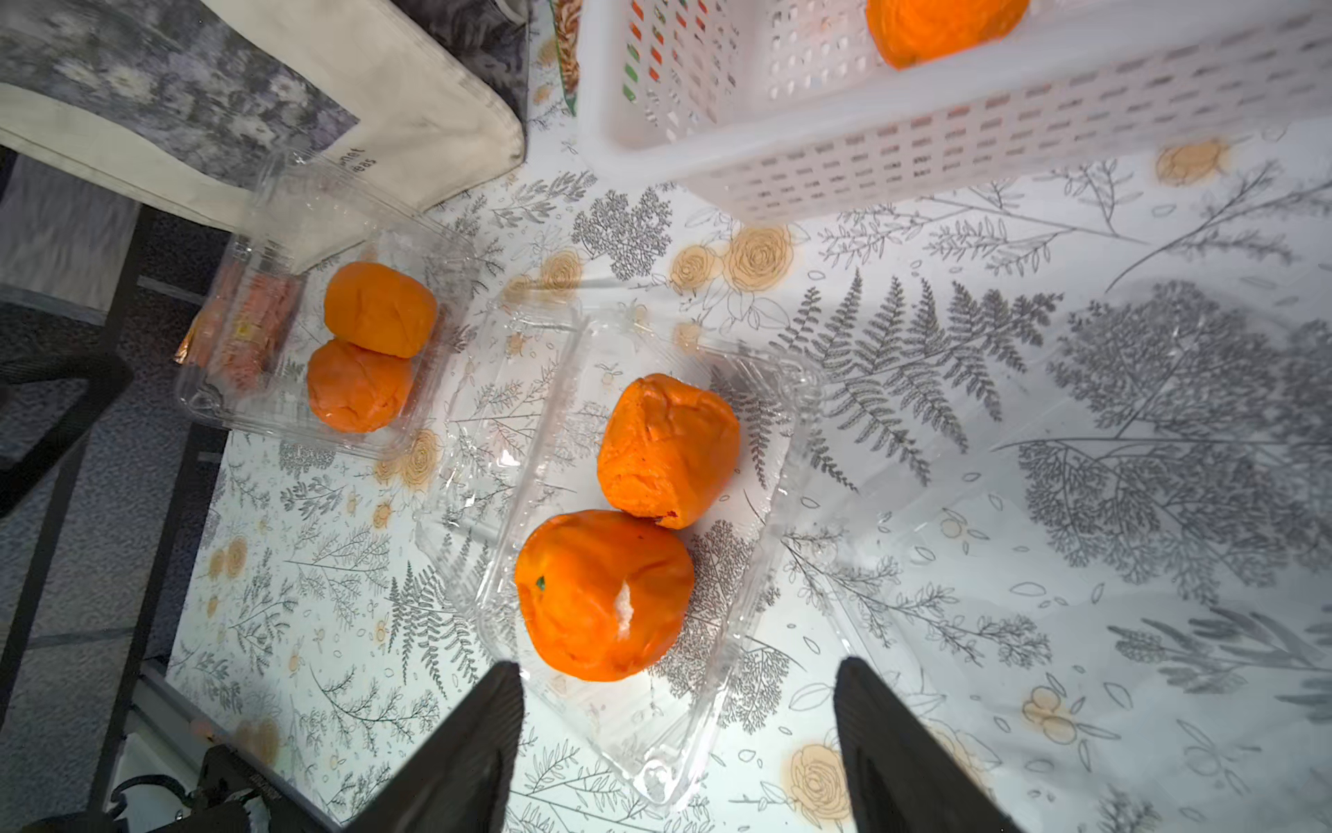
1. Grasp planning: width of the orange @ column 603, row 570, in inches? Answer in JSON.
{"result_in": 3.1}
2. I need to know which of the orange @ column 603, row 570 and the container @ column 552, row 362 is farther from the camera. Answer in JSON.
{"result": "container"}
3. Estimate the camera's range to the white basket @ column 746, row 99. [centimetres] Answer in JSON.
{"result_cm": 27.6}
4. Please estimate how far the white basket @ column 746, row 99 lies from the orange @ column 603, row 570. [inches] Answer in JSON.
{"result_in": 10.2}
